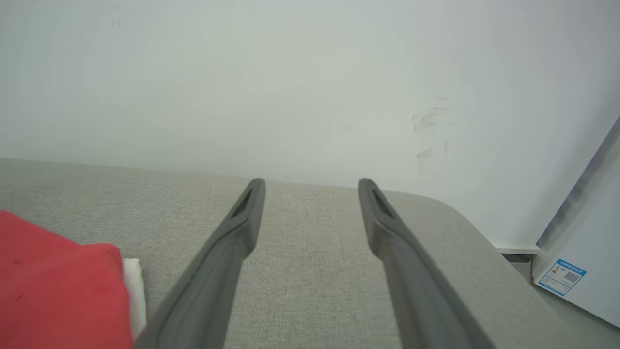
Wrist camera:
Order the spot at pixel (x=108, y=156) and the spot at pixel (x=467, y=53) by distance to the camera: which is closest?
Options: the spot at pixel (x=467, y=53) | the spot at pixel (x=108, y=156)
Answer: the spot at pixel (x=467, y=53)
The spot at pixel (x=497, y=276) is how far from the camera?
Options: 2.9 inches | 23.5 inches | 5.8 inches | 11.7 inches
Answer: 11.7 inches
i need the depth for the spot at pixel (x=473, y=25)
Options: 11.8 inches | 19.7 inches
Answer: 19.7 inches
What is the depth value of the spot at pixel (x=116, y=211)?
Options: 11.9 inches | 8.0 inches | 5.4 inches
Answer: 11.9 inches
In the actual world, the spot at pixel (x=473, y=25) is how far from the spot at pixel (x=108, y=156)?
Options: 57.8 inches | 37.0 inches | 90.3 inches | 141.1 inches
Answer: 37.0 inches
What is the true 3D distance from the spot at pixel (x=237, y=100) to the spot at pixel (x=540, y=188)?
Options: 20.5 inches | 6.7 inches | 35.8 inches | 11.7 inches
Answer: 35.8 inches
Can you tell if the spot at pixel (x=237, y=100) is closer to the camera than the spot at pixel (x=540, y=188)?
Options: No | Yes
Answer: Yes
How far is the spot at pixel (x=467, y=53) away from the spot at pixel (x=497, y=276)?
Options: 18.8 inches | 10.2 inches | 5.6 inches
Answer: 18.8 inches
